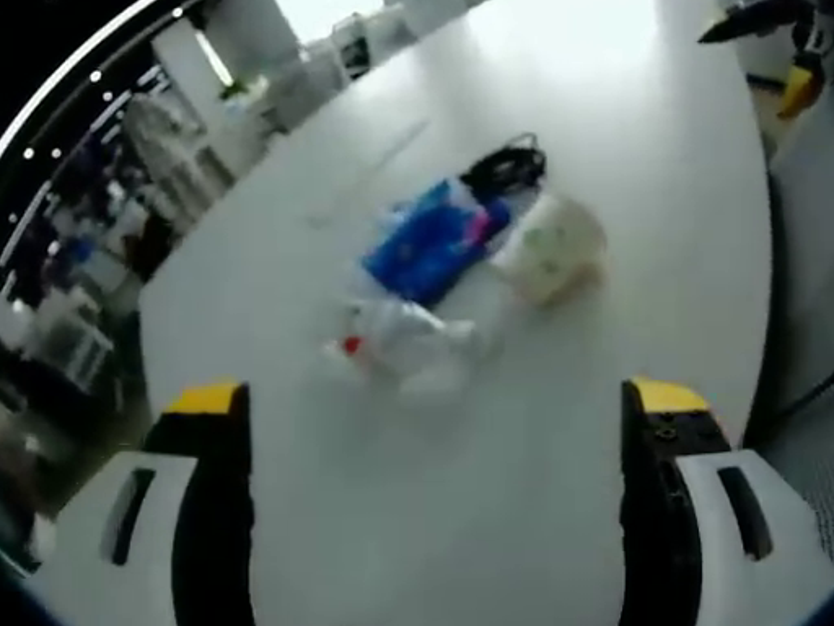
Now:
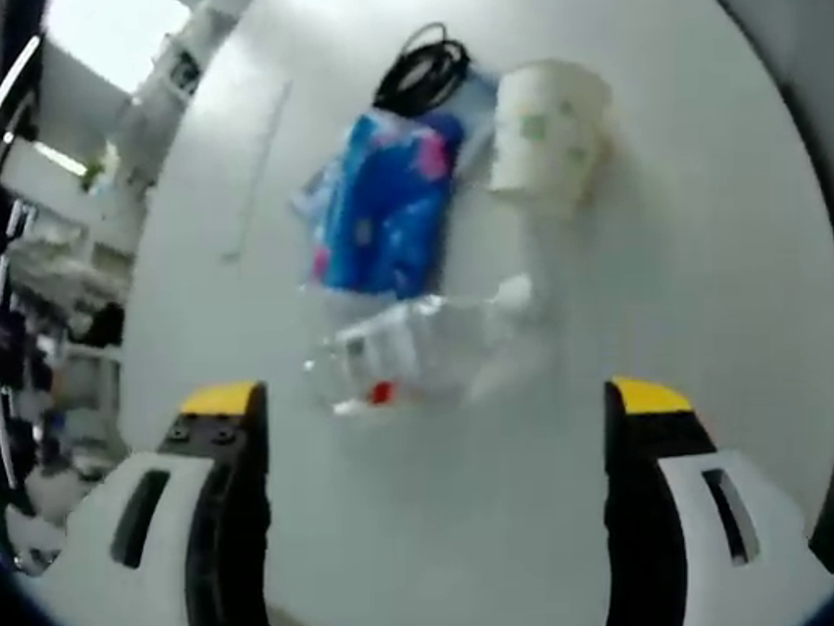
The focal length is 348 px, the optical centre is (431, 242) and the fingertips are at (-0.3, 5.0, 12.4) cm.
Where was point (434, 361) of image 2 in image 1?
[395, 343]
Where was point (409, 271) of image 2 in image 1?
[417, 289]
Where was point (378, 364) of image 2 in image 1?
[362, 327]
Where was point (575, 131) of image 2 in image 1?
[558, 251]
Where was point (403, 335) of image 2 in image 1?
[385, 317]
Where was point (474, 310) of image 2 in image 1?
[436, 328]
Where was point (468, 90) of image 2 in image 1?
[526, 194]
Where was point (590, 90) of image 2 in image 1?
[586, 229]
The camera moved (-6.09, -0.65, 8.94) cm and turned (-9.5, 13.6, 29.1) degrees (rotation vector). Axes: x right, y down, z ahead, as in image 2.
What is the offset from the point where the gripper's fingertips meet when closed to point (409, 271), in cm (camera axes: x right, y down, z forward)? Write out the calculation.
Match in image 1: (417, 289)
Lens distortion: small
With the camera's turn undone = (417, 289) rotated by (9.5, -13.6, -29.1) degrees = (347, 256)
Shift in x = 347 - 409 = -62 px
Pixels from centre = 347 - 431 = -84 px
Depth = (focal length · move right - pixels from centre · move ahead) / shift = (348 · (-6.09) - (-84) · 8.94) / (-62) = (-2119.32 - (-750.96)) / (-62) = -1368.36 / (-62) = 22.1 cm
Right of the camera = (x - centre x) · depth / focal length = (409 - 431) · 22.1 / 348 = -1.4 cm
Down from the camera = (y - centre y) · depth / focal length = (271 - 242) · 22.1 / 348 = 1.8 cm
From the fingertips = (right, down, depth) - fingertips = (-1.4, 1.8, 22.1) - (-0.3, 5.0, 12.4) = (-1.1, -3.2, 9.7) cm
Between the fingers? no
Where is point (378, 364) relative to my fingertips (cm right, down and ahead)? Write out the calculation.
Match in image 1: (362, 327)
Lens distortion: small
With the camera's turn undone = (362, 327) rotated by (9.5, -13.6, -29.1) degrees = (317, 317)
Shift in x = 317 - 378 = -61 px
Pixels from centre = 317 - 431 = -114 px
Depth = (focal length · move right - pixels from centre · move ahead) / shift = (348 · (-6.09) - (-114) · 8.94) / (-61) = (-2119.32 - (-1019.16)) / (-61) = -1100.16 / (-61) = 18.0 cm
Right of the camera ≈ -2.9 cm
Down from the camera ≈ 6.7 cm
From the fingertips = (right, down, depth) - fingertips = (-2.9, 6.7, 18.0) - (-0.3, 5.0, 12.4) = (-2.6, 1.7, 5.6) cm
Between the fingers? no
